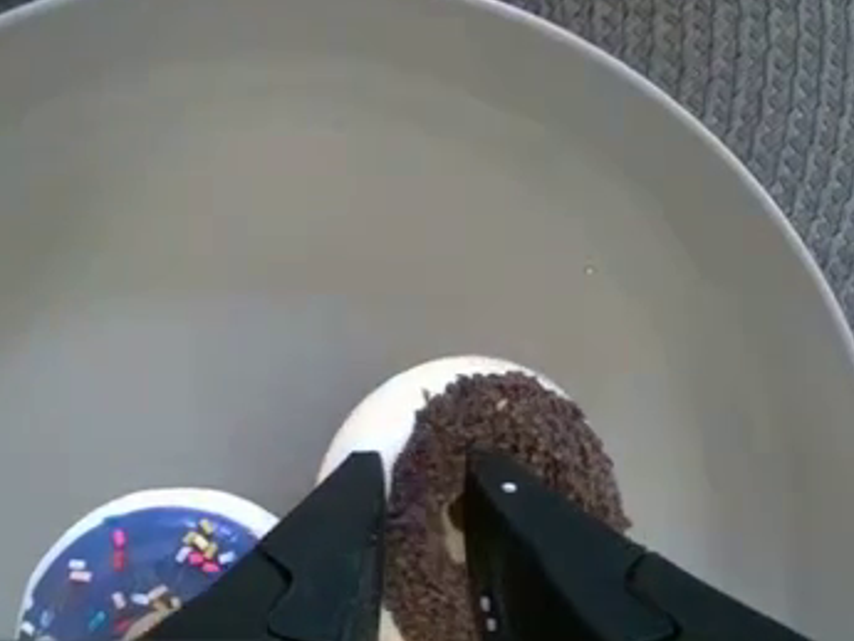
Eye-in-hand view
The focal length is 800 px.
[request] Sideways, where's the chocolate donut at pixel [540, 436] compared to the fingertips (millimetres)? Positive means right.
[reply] 17
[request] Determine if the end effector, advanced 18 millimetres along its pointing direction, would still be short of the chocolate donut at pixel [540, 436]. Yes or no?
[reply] no
